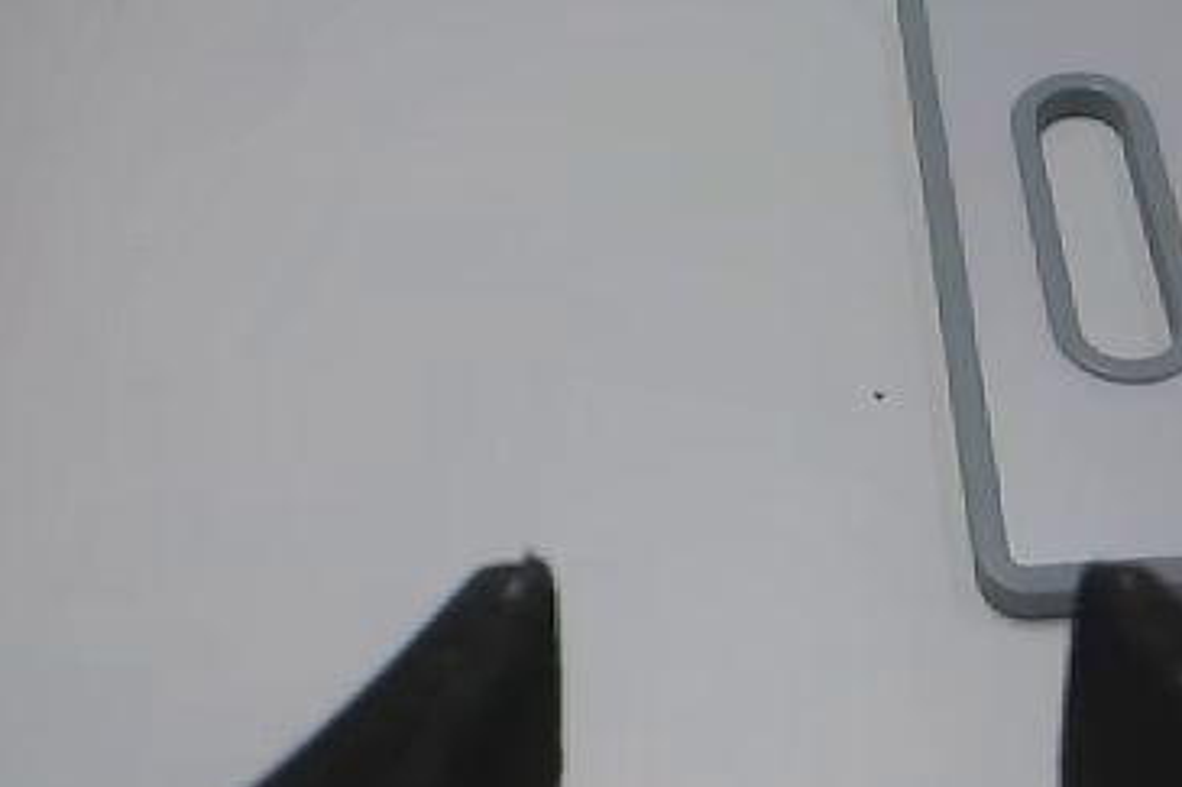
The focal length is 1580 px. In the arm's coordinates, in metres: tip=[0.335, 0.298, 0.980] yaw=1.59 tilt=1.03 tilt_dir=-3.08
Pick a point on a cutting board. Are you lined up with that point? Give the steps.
Cutting board: pixel (986, 341)
Going straight down, the gripper lands: below the image
Offset right in the image ≈ 0.035 m
Offset up in the image ≈ 0.193 m
Image right, in the arm's axes = (cos(yaw), sin(yaw)) = (cos(1.59), sin(1.59)) = (-0.019, 1.000)
Image up, in the arm's axes = (-sin(yaw), cos(yaw)) = (-1.000, -0.019)
Move = offset right × image right + offset up × image up = 0.035 × (-0.019, 1.000) + 0.193 × (-1.000, -0.019) = (-0.194, 0.031) m
Goal = tip + move = (0.335, 0.298) + (-0.194, 0.031) = (0.141, 0.329) m
Length of the move = √((-0.194)² + 0.031²) = 0.196 m
Lined up (within 0.02 m)? 0.196 ≥ 0.02, so no
